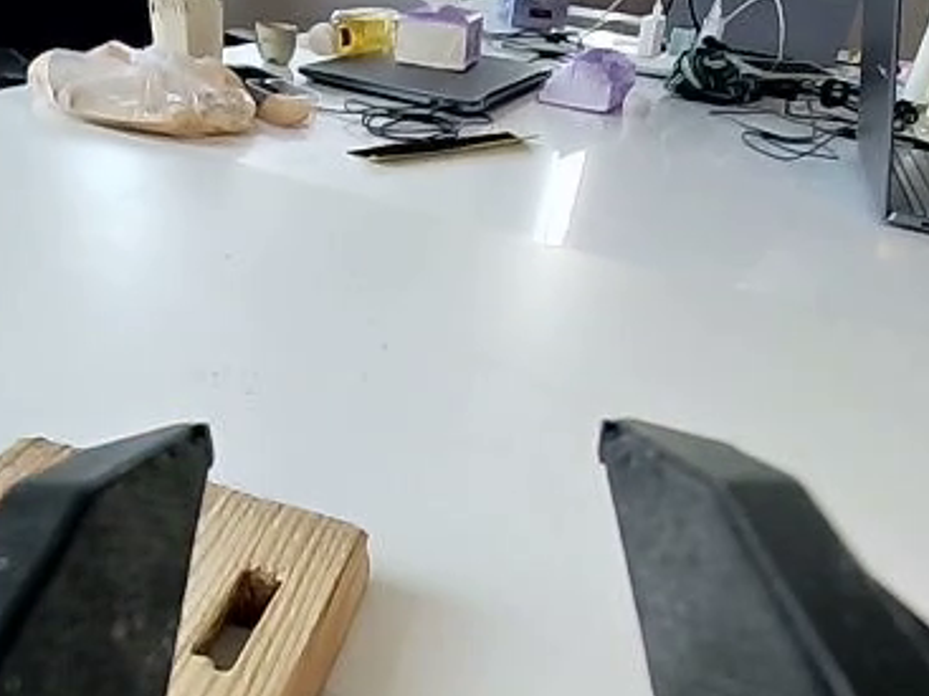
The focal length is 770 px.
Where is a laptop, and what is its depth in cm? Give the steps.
Position in the image: (494, 79)
Opposite edges: (317, 86), (540, 86)
Apparent size = 540 - 317 = 223 px
True size ~ 25.4 cm
Depth = focal length * true size / apparent size = 770 * 25.4 / 223 = 87.7 cm
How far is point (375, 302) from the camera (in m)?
0.429
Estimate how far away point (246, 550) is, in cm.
21.3
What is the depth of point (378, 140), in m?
0.690
